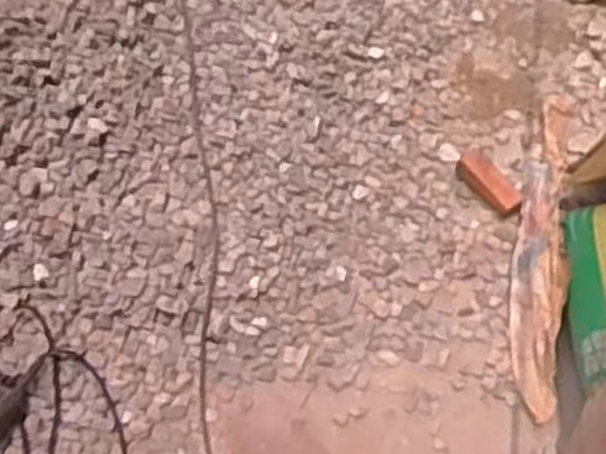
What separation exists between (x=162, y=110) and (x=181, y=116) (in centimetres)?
3.3

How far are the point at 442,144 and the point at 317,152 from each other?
253mm

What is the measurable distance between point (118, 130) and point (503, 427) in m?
0.82

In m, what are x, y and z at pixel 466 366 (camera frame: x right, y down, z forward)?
(0.280, 0.239, 1.568)

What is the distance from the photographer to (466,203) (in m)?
1.70

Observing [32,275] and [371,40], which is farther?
[371,40]

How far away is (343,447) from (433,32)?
806 mm

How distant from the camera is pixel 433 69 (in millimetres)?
1786

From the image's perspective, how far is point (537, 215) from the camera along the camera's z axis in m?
1.61

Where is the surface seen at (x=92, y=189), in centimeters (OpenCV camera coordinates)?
(-34.8, -6.1, 154.9)

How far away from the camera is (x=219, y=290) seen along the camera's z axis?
1.56m

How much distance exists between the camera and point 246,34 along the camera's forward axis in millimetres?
1662

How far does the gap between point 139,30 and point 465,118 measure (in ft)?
2.05

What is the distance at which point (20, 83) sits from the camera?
4.936ft

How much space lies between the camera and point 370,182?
66.29 inches

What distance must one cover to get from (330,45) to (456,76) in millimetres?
265

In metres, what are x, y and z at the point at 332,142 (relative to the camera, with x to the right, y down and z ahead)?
(0.052, -0.150, 1.669)

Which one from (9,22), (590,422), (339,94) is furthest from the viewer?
(339,94)

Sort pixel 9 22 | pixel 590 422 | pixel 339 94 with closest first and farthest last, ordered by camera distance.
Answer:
pixel 590 422 < pixel 9 22 < pixel 339 94

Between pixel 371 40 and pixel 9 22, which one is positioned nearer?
pixel 9 22

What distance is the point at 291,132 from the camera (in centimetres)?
164.3

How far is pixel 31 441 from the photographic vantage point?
4.735 feet
